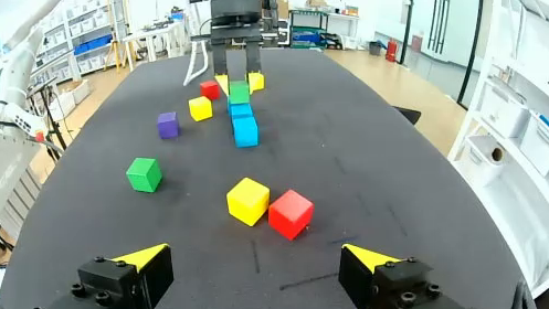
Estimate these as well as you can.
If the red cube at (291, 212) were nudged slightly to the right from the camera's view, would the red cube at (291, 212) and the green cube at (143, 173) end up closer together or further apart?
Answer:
further apart
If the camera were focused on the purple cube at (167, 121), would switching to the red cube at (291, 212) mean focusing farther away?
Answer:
no
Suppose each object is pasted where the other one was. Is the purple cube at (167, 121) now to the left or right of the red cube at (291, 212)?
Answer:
right
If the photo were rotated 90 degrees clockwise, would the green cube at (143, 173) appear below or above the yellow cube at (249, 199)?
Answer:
above
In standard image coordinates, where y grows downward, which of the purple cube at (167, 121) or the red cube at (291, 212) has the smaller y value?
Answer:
the purple cube
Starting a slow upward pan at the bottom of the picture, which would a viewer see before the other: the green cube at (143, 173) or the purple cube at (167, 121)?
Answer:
the green cube
